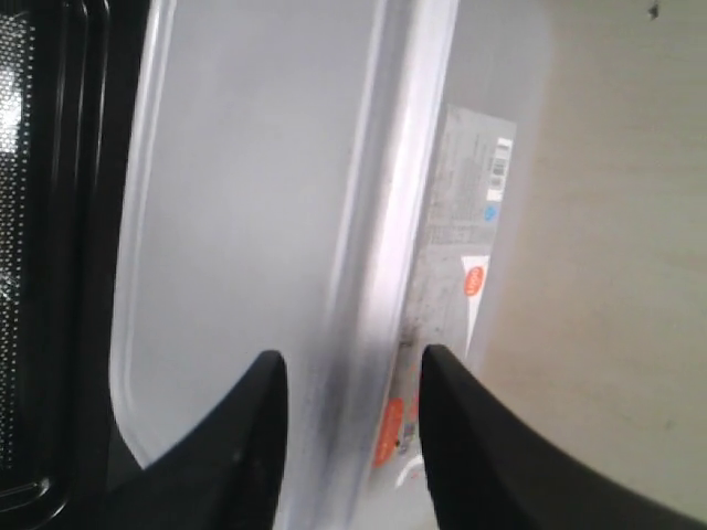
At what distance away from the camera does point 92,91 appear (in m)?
0.271

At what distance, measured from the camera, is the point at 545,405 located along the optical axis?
152 millimetres

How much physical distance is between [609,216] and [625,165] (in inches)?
0.53

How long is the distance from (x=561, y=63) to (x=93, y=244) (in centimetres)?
23.2

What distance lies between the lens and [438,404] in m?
0.098

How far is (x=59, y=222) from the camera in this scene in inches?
10.70

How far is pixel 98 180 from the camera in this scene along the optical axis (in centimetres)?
27.5

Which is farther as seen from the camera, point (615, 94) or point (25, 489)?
point (25, 489)

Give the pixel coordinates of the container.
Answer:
(243,199)

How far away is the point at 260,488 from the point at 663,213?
11.0cm

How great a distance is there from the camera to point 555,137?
0.499ft

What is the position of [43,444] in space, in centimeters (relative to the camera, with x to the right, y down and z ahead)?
(-16.0, 10.6, 28.6)

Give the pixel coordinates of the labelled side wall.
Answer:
[464, 210]

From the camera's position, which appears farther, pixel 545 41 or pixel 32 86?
pixel 32 86

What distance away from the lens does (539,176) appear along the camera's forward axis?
155 millimetres

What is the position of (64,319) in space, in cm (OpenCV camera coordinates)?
(-14.6, 4.0, 27.8)

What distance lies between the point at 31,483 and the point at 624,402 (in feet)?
0.962

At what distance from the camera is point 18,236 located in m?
0.264

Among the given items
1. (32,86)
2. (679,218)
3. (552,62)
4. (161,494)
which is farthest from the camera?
(32,86)
